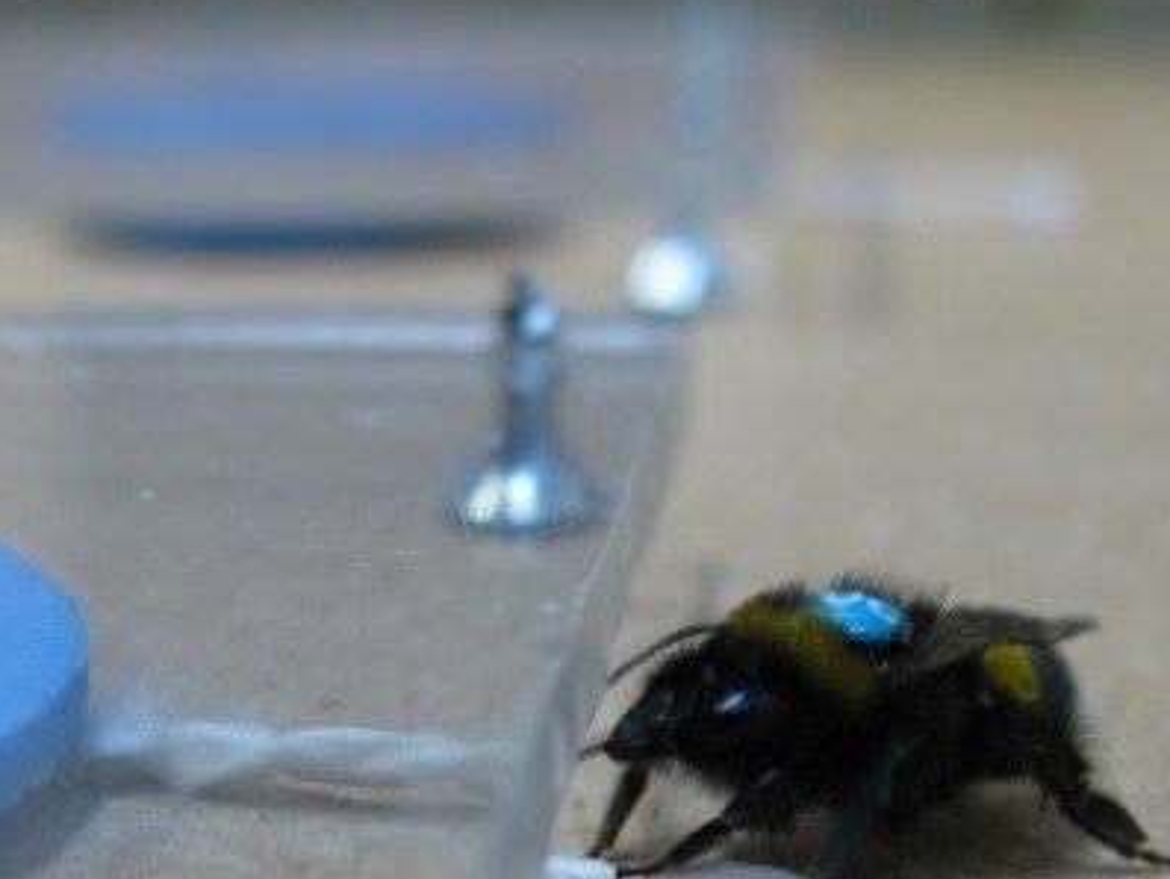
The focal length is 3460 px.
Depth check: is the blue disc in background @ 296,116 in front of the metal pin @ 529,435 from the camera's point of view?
No
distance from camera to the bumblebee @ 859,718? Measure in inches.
Roughly 3.7 in
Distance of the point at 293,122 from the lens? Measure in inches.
Roughly 8.2 in
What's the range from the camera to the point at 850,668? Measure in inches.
Roughly 3.7 in
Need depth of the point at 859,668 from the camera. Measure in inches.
Roughly 3.7 in
